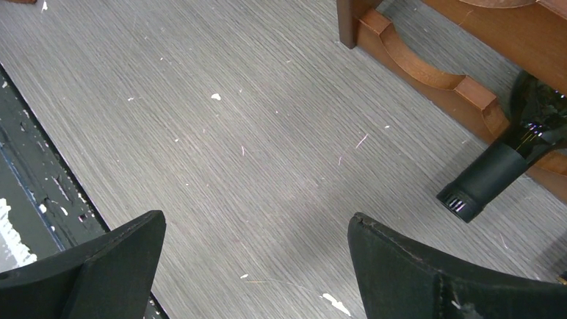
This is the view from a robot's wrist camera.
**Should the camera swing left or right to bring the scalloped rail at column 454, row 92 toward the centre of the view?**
right

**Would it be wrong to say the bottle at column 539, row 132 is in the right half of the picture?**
no

